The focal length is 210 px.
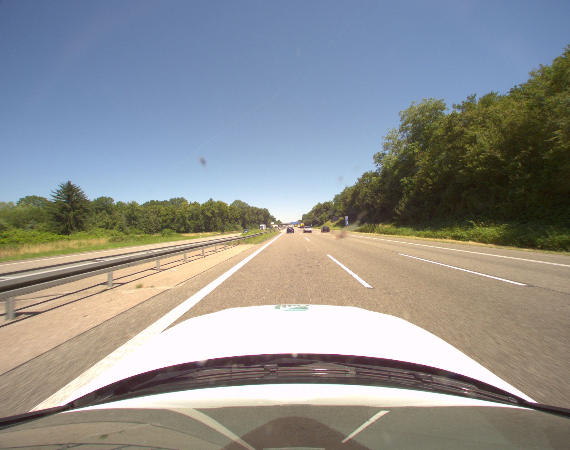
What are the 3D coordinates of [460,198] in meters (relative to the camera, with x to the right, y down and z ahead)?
(18.91, -2.69, 23.49)

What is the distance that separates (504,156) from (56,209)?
279 ft

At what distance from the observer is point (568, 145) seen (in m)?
12.8

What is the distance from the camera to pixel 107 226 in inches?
2856

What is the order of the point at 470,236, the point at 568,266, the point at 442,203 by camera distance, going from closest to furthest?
1. the point at 568,266
2. the point at 470,236
3. the point at 442,203

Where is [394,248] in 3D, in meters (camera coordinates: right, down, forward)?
(6.59, 1.54, 13.34)

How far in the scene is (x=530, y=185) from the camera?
15.6 m

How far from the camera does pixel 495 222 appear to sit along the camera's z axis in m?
17.6

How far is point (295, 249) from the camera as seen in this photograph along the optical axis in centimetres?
1395

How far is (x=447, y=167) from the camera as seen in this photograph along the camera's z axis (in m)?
23.7

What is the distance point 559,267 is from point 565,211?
1198cm

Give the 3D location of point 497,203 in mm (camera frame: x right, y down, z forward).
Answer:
(18643, -1772, 19023)

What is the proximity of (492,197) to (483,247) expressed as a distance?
32.4 ft

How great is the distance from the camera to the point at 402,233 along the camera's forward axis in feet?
92.8

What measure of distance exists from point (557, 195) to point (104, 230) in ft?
298

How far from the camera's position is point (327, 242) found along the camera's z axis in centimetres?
1903

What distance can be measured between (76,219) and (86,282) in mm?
71166

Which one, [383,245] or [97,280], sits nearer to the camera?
[97,280]

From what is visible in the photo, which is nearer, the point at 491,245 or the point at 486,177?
the point at 491,245

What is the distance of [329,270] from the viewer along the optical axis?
23.7ft

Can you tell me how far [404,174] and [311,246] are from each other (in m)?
27.3

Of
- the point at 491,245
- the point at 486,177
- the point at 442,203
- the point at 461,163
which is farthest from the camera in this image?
the point at 442,203

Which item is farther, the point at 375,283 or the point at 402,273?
the point at 402,273
